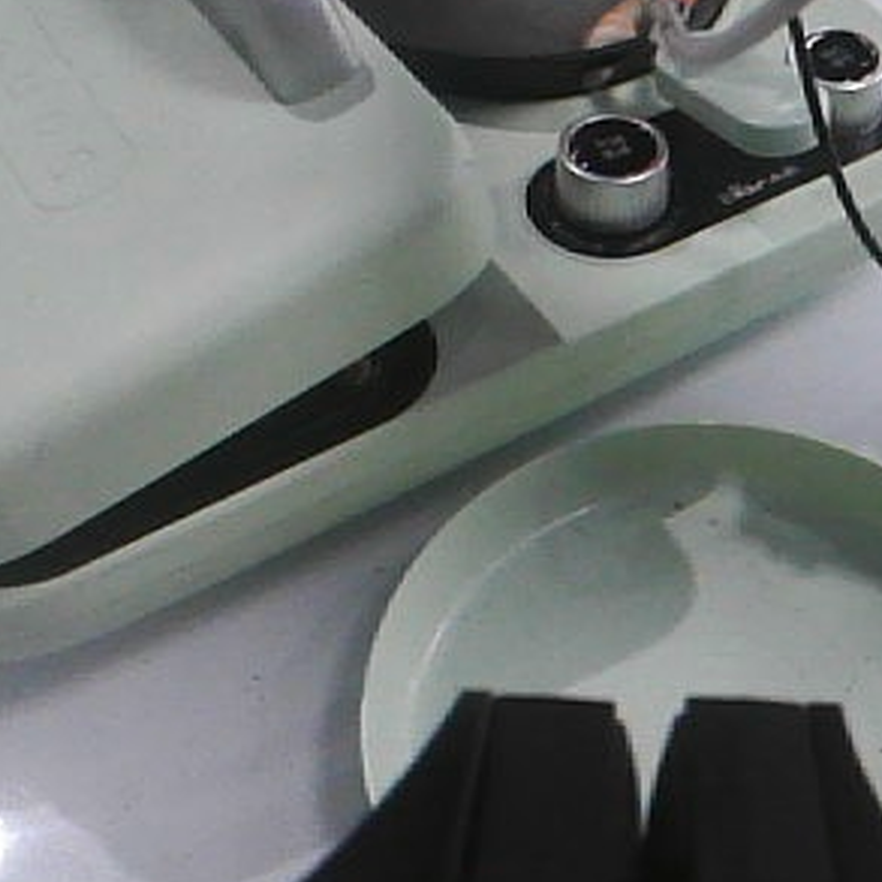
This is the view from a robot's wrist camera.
Query: If this photo were placed immediately to the left of another photo, would the silver knob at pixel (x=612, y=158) be closer to the join than to this photo's outer edge?
Result: yes
Query: Facing the lens head-on, would the silver knob be off to your left or right?
Result: left
Query: Suppose the green plate at pixel (x=654, y=567) and a cup placed at the exact middle of the image trade positions. Which way does the cup travel, left or right?
Result: right
